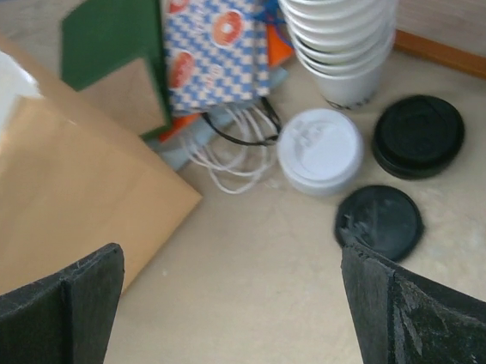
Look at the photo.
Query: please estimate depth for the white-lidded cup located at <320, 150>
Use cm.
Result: 39.6
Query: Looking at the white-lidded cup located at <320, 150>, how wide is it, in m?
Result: 0.091
